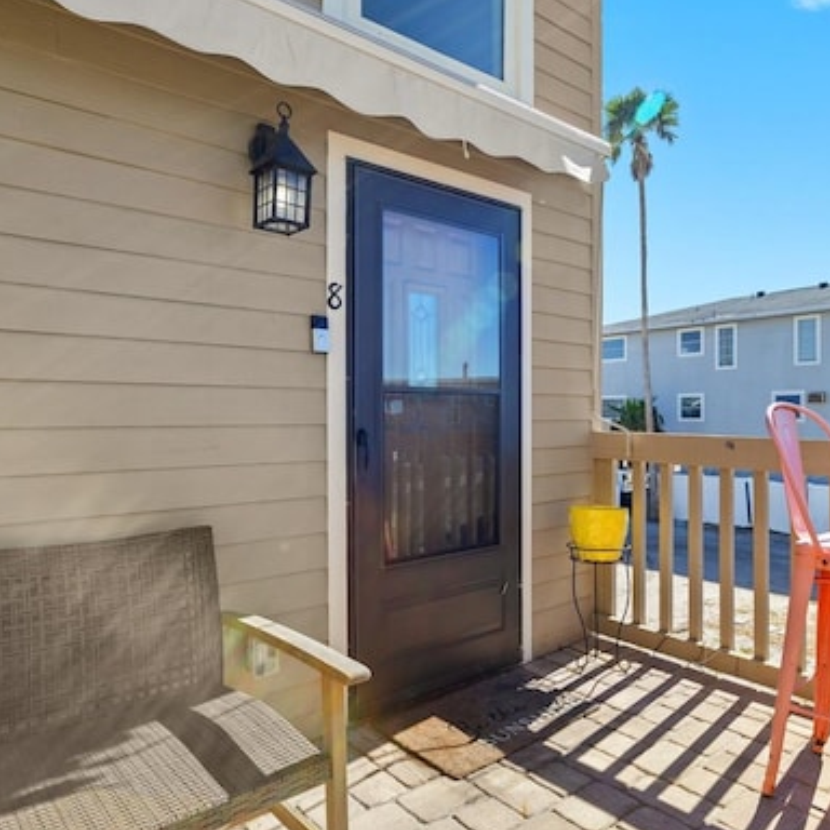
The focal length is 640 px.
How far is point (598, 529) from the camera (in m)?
3.232
